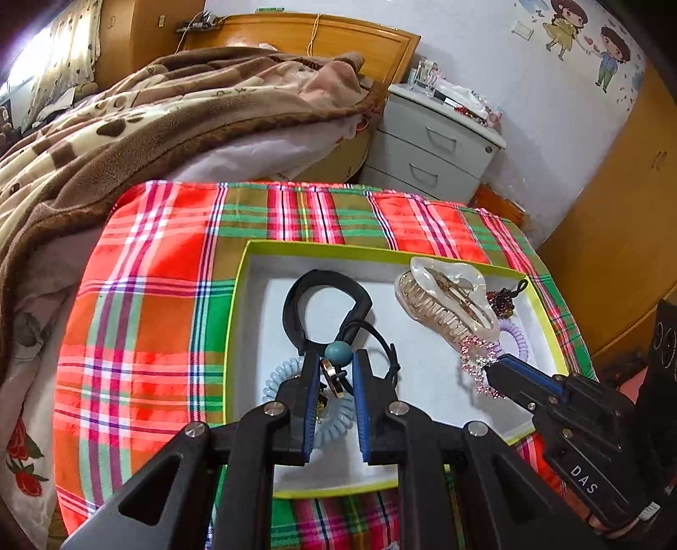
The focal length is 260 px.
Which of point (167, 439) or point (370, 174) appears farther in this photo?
point (370, 174)

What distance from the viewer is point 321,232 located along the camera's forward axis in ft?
0.746

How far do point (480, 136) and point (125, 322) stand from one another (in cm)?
90.0

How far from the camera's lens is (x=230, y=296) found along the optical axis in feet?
0.570

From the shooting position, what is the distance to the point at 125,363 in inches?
4.83

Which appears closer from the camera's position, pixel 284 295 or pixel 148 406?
pixel 148 406

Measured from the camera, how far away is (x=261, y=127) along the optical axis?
0.373m

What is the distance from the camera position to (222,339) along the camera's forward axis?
0.154m

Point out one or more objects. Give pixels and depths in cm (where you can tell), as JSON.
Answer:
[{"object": "wooden wardrobe", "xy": [614, 254]}, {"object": "black band", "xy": [326, 291]}, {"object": "pink rhinestone chain", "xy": [478, 364]}, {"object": "blue coil tie", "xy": [334, 419]}, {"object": "grey nightstand", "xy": [435, 144], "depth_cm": 68.3}, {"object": "black cord", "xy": [391, 353]}]

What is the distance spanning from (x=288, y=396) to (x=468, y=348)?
13.4 centimetres

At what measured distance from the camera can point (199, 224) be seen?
0.196 metres

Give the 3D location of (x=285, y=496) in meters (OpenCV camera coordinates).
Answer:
(-0.022, 0.091, 0.087)

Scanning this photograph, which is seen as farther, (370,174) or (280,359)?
(370,174)

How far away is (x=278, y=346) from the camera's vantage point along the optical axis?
161 millimetres

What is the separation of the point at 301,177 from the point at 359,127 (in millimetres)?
339

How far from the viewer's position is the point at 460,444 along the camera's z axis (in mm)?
64

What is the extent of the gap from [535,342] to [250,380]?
10.58 inches

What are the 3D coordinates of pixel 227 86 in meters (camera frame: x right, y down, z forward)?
(-0.356, -0.673, 0.607)
